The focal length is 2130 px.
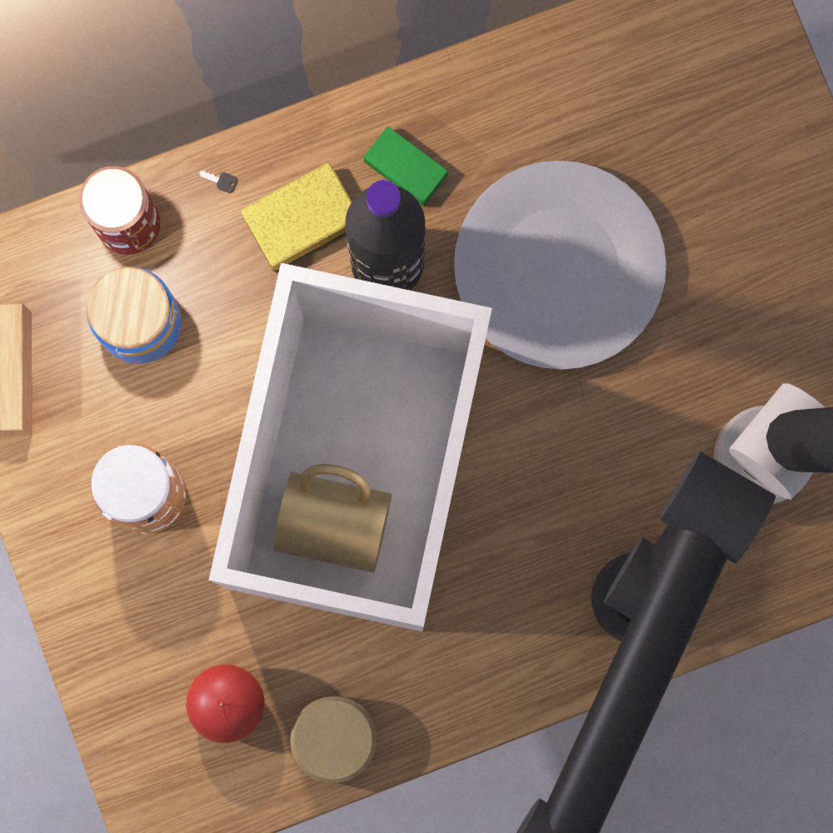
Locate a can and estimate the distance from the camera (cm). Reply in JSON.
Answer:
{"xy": [333, 739], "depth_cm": 210.6}

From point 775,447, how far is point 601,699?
0.287m

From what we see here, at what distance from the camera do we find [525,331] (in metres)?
2.182

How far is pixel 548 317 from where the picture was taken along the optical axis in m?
2.189

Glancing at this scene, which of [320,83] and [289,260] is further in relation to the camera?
[320,83]

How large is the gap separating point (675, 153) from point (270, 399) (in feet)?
1.715

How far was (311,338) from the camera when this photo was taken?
2.187 meters

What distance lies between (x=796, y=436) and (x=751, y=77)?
0.492 meters

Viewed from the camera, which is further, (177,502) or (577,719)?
(577,719)

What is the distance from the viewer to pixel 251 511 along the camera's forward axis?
81.48 inches

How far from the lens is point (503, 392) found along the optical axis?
7.164ft

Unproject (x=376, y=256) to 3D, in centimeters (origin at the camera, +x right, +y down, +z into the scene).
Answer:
(-3.8, -15.0, 200.3)

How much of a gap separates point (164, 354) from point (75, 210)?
0.590 ft

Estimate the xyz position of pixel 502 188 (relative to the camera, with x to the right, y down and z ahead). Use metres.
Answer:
(0.089, -0.234, 2.191)

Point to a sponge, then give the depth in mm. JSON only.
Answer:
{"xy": [299, 216], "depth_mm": 2169}

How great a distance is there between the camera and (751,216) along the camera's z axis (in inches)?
86.87

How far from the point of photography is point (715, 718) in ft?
9.076

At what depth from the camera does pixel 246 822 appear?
6.991 feet
